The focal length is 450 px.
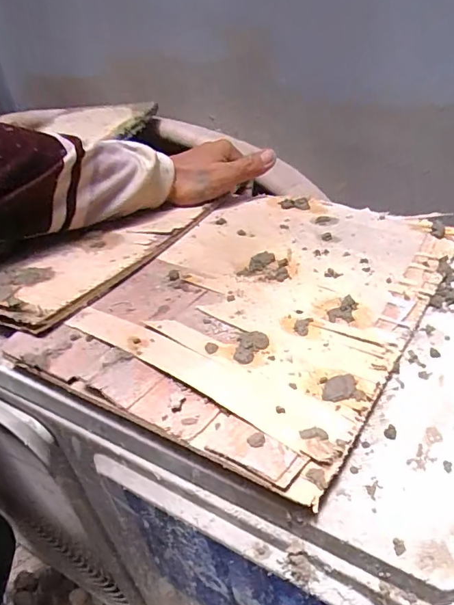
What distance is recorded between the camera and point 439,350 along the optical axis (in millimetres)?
293

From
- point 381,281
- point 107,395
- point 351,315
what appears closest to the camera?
point 107,395

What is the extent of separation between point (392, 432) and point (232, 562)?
0.424ft

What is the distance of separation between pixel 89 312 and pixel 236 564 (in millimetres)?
200

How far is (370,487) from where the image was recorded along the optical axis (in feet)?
0.736

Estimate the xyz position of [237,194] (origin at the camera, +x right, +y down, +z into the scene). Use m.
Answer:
(0.012, -0.116, 0.500)

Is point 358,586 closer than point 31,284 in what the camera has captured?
Yes

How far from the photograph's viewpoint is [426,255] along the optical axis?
36.8 cm

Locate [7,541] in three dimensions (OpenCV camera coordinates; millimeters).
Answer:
(-244, 266, 497)

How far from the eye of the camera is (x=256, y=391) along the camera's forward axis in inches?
10.08

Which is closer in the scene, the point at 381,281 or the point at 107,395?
the point at 107,395

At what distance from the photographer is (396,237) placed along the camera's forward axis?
397 millimetres

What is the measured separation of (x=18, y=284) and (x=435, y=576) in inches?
13.05

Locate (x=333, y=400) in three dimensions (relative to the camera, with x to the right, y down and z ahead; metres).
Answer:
(0.059, 0.055, 0.248)

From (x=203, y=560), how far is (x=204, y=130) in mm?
544

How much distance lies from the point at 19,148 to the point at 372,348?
1.002 feet

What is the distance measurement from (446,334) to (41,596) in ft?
2.394

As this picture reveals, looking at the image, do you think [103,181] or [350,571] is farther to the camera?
[103,181]

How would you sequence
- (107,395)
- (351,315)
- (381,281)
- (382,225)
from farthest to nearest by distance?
(382,225) → (381,281) → (351,315) → (107,395)

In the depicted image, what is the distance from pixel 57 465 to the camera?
359 mm

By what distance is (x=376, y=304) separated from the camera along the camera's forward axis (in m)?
0.323

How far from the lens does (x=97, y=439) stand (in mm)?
302

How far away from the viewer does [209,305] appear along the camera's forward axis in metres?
0.338
